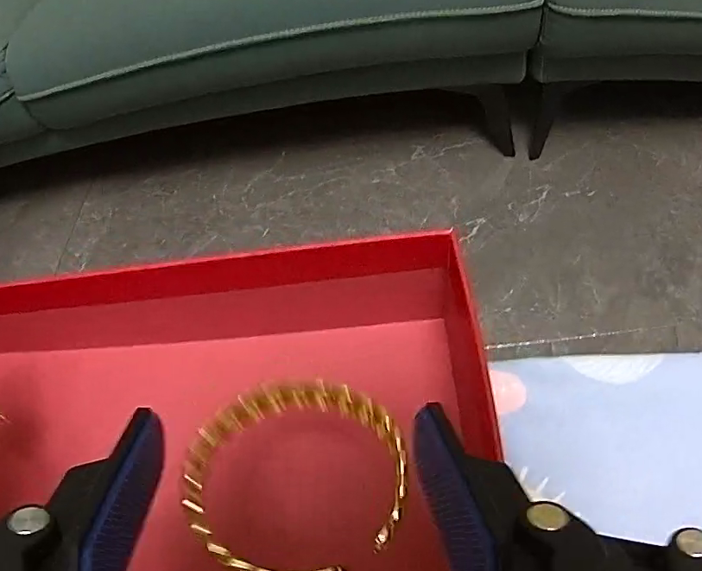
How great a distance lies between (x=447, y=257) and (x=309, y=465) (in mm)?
85

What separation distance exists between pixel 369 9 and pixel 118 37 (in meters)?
0.302

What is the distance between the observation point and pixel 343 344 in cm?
20.2

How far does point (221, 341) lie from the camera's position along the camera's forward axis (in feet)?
0.683

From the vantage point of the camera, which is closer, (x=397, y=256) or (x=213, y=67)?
(x=397, y=256)

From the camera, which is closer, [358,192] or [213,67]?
[213,67]

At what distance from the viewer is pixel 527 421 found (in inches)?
6.90

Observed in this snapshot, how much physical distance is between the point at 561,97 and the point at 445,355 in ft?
2.213

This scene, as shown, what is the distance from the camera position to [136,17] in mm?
544

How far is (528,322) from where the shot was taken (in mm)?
642

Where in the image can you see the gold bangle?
(299, 564)

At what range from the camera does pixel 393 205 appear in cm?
78.3

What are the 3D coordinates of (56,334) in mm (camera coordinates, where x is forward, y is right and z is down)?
(203, -126, 22)

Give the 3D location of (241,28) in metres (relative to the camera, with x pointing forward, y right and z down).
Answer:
(0.544, -0.118, -0.293)

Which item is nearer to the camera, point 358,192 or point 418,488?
point 418,488

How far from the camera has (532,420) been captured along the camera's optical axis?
17.6cm

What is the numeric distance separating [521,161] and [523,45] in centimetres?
24.0

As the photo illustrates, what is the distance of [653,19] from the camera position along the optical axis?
0.518 metres

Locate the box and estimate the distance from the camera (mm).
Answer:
[181, 276], 180 mm
